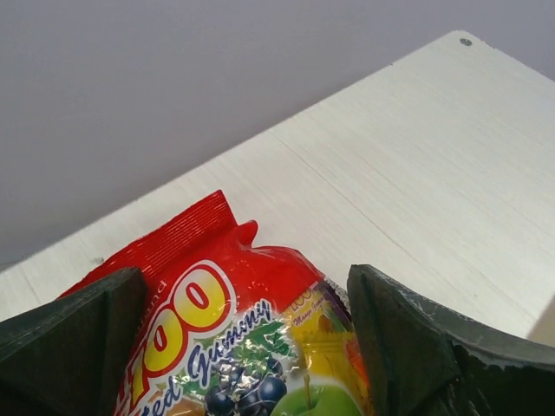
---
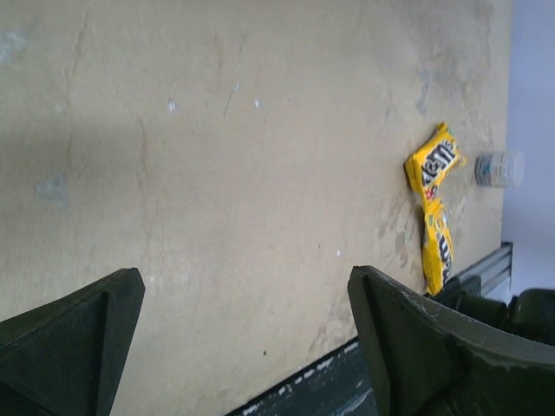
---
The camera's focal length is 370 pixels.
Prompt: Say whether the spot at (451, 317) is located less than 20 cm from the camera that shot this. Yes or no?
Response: Yes.

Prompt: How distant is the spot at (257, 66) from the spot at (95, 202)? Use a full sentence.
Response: In the real scene, the spot at (95, 202) and the spot at (257, 66) are separated by 15.2 cm, point to point.

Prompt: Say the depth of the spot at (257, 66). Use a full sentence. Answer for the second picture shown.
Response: Measured from the camera, the spot at (257, 66) is 27.5 cm away.

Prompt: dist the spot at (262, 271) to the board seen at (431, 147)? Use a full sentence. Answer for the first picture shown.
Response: Measured point to point, the spot at (262, 271) and the board seen at (431, 147) are 19.5 cm apart.

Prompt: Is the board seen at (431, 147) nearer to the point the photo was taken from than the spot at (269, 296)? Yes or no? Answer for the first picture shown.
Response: No.

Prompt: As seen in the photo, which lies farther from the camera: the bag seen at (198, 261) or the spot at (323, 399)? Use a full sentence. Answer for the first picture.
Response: Looking at the bag seen at (198, 261) and the spot at (323, 399), the one further back is the bag seen at (198, 261).

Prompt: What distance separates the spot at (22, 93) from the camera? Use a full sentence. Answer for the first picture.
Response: The spot at (22, 93) has a depth from the camera of 35.5 cm.

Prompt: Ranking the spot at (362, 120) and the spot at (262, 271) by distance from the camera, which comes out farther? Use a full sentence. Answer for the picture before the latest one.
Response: As for the spot at (362, 120) and the spot at (262, 271), the farther away is the spot at (362, 120).

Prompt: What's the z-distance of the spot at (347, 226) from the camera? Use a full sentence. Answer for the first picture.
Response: The spot at (347, 226) sits 22.6 cm from the camera.

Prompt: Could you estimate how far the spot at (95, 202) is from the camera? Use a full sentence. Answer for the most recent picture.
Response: The spot at (95, 202) lies at roughly 20.1 cm from the camera.

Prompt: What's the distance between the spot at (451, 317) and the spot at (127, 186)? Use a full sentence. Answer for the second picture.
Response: distance from the spot at (451, 317) to the spot at (127, 186) is roughly 18.2 cm

